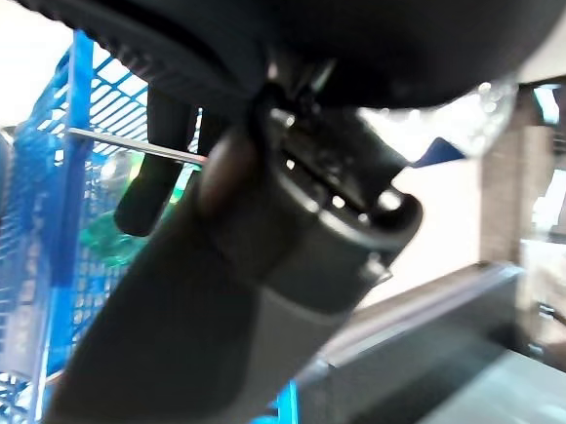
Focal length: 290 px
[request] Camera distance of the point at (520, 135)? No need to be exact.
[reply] Depth: 39 in.
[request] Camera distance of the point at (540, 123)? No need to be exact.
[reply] Depth: 38 in.
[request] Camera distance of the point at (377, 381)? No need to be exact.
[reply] Depth: 27 in.
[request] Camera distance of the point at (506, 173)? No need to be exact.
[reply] Depth: 41 in.
